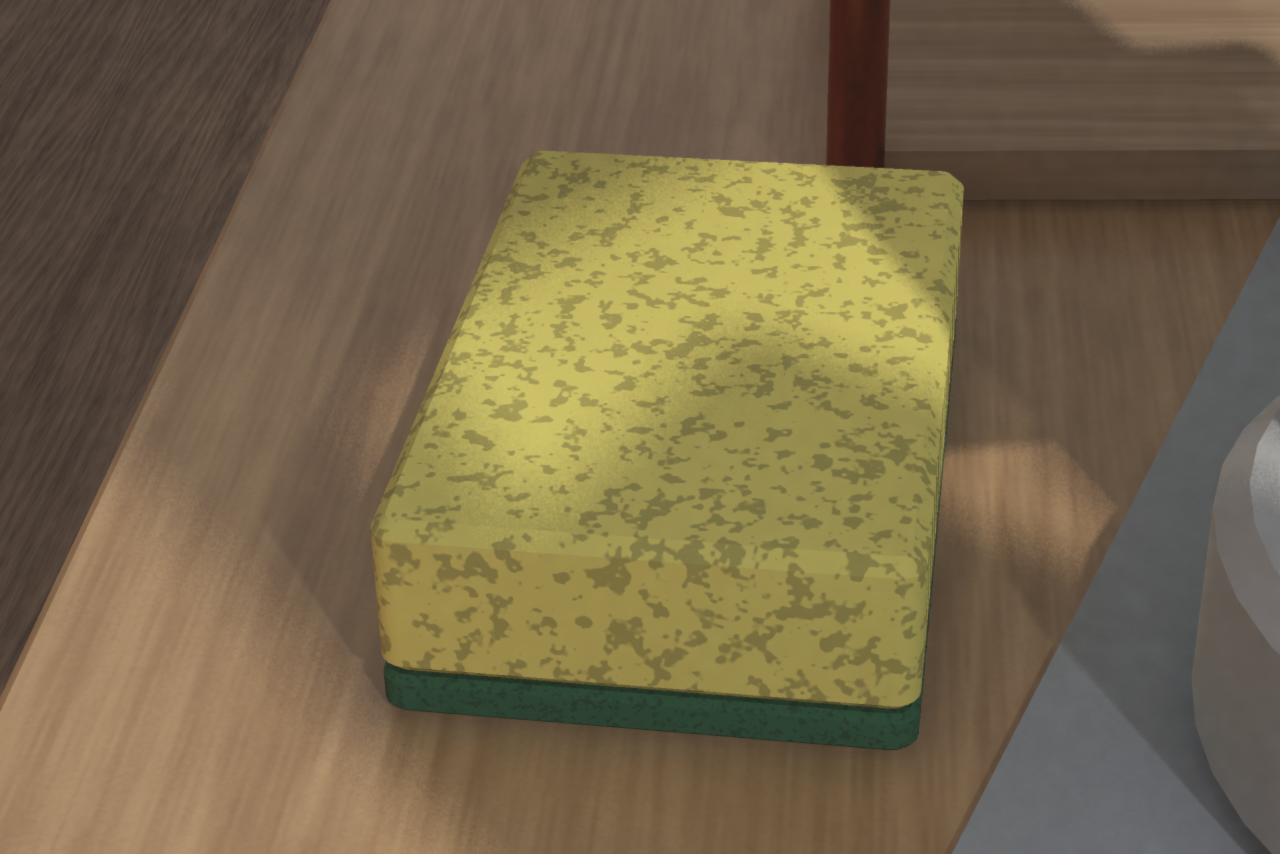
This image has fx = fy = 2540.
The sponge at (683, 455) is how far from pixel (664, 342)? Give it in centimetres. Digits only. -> 3
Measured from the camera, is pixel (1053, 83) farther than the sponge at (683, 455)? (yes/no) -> yes
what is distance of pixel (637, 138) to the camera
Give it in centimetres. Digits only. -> 48
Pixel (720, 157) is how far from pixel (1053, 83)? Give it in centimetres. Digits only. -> 6
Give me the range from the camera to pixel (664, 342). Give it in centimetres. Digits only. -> 36
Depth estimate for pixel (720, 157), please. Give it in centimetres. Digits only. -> 47
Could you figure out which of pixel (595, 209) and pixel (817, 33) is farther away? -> pixel (817, 33)
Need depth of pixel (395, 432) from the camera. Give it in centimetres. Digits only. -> 39
